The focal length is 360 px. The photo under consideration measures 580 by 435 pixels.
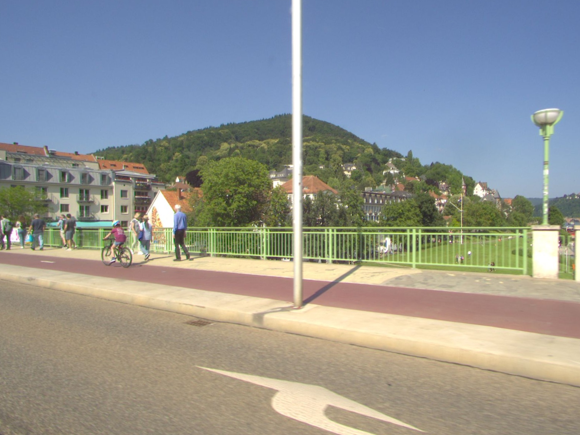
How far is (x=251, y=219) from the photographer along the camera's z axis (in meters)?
47.8

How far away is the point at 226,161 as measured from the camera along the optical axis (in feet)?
143

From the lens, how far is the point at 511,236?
8062 mm

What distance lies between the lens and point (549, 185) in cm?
747

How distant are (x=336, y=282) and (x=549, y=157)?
5.25m

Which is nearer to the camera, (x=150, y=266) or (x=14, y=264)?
(x=150, y=266)

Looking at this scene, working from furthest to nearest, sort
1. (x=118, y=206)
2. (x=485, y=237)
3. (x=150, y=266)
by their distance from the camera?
(x=118, y=206) > (x=150, y=266) > (x=485, y=237)

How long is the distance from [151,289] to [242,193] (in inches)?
1331

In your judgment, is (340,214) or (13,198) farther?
(340,214)

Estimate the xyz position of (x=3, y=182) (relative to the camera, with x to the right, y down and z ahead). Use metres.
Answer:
(-43.61, -5.15, 57.37)

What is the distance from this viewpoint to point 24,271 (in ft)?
34.5

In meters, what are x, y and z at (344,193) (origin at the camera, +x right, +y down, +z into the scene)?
(9.18, -3.86, 60.75)

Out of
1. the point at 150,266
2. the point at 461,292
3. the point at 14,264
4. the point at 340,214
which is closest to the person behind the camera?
the point at 461,292

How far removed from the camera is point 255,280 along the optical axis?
27.2ft

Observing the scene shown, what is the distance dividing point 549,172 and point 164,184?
76.5m

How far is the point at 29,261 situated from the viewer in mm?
13008

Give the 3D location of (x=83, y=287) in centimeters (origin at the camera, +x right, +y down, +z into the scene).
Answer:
(-459, 151, 825)

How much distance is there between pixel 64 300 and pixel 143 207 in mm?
75093

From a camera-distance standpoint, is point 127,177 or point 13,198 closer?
point 13,198

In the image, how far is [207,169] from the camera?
4785 cm

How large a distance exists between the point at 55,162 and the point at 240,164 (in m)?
55.2

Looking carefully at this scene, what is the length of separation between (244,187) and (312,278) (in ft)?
119

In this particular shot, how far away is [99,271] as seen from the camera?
10.2m
